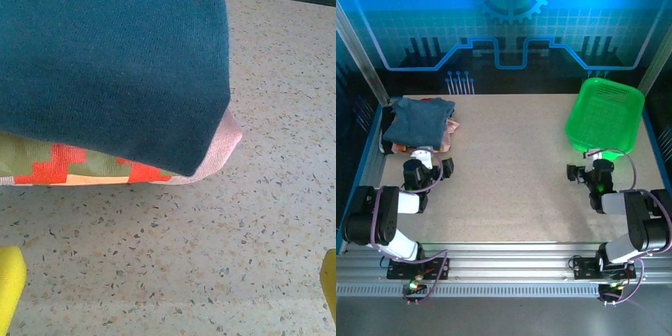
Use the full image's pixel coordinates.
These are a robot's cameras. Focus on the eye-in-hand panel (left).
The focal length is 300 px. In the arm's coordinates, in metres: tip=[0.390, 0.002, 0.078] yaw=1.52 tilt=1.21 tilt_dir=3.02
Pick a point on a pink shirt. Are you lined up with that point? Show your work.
Pink shirt: pixel (36, 166)
Where the gripper would land, going straight down: (146, 317)
Error right in the picture ≈ -0.053 m
Error up in the picture ≈ 0.038 m
Picture right, in the arm's axes = (cos(yaw), sin(yaw)) = (cos(1.52), sin(1.52)) = (0.051, 0.999)
Picture up, in the arm's axes = (-sin(yaw), cos(yaw)) = (-0.999, 0.051)
Move = error right × picture right + error up × picture up = -0.053 × (0.051, 0.999) + 0.038 × (-0.999, 0.051) = (-0.041, -0.051) m
Target = tip + move = (0.390, 0.002) + (-0.041, -0.051) = (0.349, -0.049) m
Distance to move = √((-0.041)² + (-0.051)²) = 0.065 m
Lined up (within 0.02 m)? 0.065 ≥ 0.02, so no
